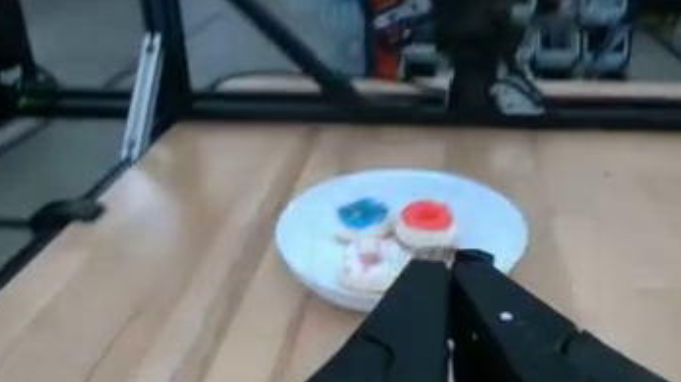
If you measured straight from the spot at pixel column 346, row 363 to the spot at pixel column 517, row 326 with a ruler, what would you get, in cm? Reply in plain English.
Around 2.2 cm, point to point.
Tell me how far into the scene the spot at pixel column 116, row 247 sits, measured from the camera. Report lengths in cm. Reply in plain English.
Approximately 54.7 cm.
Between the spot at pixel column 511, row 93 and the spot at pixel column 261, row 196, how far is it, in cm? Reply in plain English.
Straight line: 34.0 cm.
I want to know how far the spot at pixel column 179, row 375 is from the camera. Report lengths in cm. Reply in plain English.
Its depth is about 40.0 cm.
